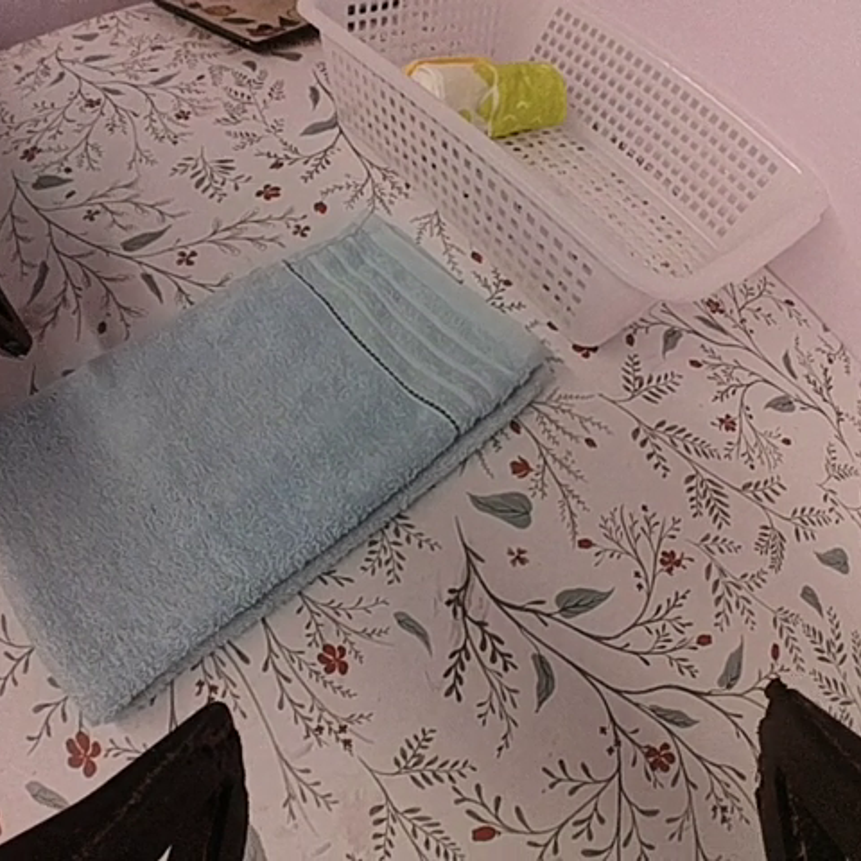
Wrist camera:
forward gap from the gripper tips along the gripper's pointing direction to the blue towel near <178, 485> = 153 mm
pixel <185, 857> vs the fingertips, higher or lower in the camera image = lower
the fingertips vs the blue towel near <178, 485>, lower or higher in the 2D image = lower
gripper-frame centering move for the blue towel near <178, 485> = 143 mm left / 43 mm down
